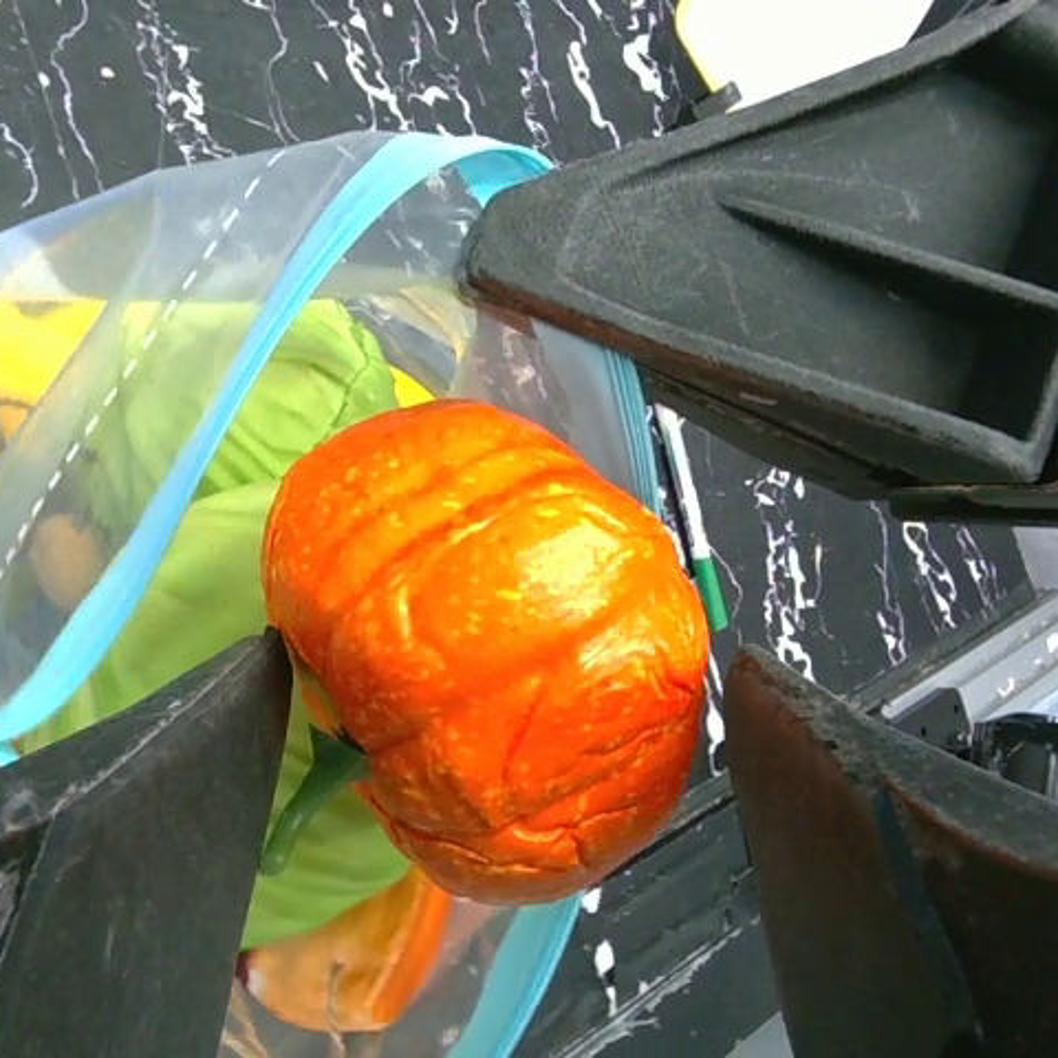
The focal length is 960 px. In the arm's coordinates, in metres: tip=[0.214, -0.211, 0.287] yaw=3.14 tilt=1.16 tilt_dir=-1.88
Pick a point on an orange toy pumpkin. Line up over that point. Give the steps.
Orange toy pumpkin: at (481, 605)
Going straight down, the gripper lands at: (501, 658)
Offset right in the image ≈ -0.019 m
Offset up in the image ≈ 0.004 m
Image right, in the arm's axes = (cos(yaw), sin(yaw)) = (cos(3.14), sin(3.14)) = (-1.000, 0.002)
Image up, in the arm's axes = (-sin(yaw), cos(yaw)) = (-0.002, -1.000)
Move = offset right × image right + offset up × image up = -0.019 × (-1.000, 0.002) + 0.004 × (-0.002, -1.000) = (0.019, -0.004) m
Target = tip + move = (0.214, -0.211) + (0.019, -0.004) = (0.233, -0.215) m
Length of the move = √(0.019² + (-0.004)²) = 0.019 m
Lined up already (within 0.02 m)? 0.019 < 0.02, so yes
